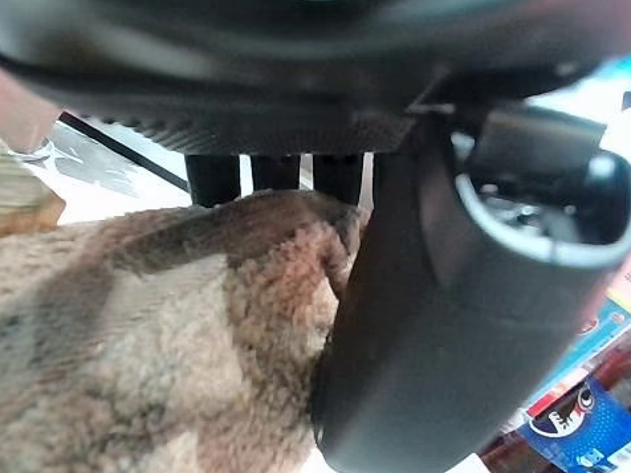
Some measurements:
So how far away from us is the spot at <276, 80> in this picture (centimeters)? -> That's 5.5 centimeters.
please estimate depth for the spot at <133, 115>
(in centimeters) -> Roughly 6.2 centimeters.
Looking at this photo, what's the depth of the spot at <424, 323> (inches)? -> It's roughly 2.4 inches from the lens.
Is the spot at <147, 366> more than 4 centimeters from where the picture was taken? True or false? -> true
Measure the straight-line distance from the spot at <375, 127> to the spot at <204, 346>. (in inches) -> roughly 2.0 inches
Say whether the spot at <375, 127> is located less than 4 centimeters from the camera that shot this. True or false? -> false
